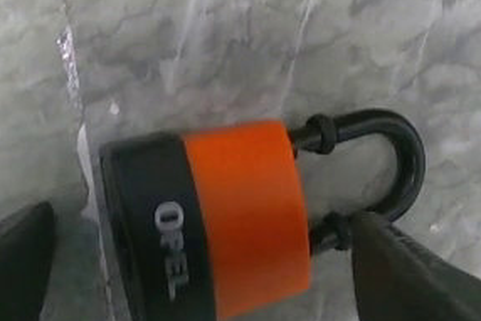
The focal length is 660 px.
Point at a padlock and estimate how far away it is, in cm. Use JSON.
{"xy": [214, 237], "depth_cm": 14.2}
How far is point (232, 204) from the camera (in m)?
0.143
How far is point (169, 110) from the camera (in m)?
0.159
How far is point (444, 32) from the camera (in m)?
0.178
